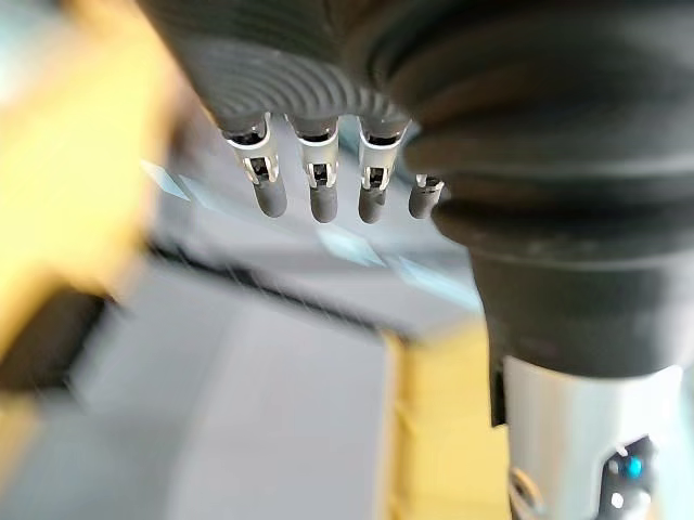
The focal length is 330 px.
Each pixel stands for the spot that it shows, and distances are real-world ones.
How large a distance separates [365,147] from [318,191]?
0.049m

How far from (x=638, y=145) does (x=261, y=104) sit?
9.2cm

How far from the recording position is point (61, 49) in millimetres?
227

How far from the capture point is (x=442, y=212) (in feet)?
0.206

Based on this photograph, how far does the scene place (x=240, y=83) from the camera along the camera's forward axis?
0.264 feet

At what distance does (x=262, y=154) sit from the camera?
141 millimetres

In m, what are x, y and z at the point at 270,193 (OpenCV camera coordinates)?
(-0.045, -0.042, 0.172)

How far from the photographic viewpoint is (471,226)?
5.6 centimetres

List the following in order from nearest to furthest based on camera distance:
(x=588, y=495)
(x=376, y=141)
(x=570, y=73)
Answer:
(x=570, y=73)
(x=588, y=495)
(x=376, y=141)

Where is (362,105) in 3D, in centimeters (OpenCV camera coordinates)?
(0.2, -4.5, 8.9)

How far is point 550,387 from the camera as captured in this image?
59 mm

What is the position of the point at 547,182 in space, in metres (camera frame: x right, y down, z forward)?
(0.027, -0.013, 0.046)

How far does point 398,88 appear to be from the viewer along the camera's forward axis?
6.7cm

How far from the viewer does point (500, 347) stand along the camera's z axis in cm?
6.5

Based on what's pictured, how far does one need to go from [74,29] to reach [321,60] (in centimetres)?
29.0

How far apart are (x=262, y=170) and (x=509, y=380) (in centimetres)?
12.1

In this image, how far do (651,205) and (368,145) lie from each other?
9.7 cm

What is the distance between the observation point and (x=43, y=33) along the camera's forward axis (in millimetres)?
214

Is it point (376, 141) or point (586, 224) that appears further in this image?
point (376, 141)

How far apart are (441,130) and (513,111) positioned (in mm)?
14

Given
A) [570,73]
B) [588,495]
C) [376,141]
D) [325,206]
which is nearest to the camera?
[570,73]

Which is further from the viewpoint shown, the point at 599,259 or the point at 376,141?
the point at 376,141

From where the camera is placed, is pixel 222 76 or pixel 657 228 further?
pixel 222 76
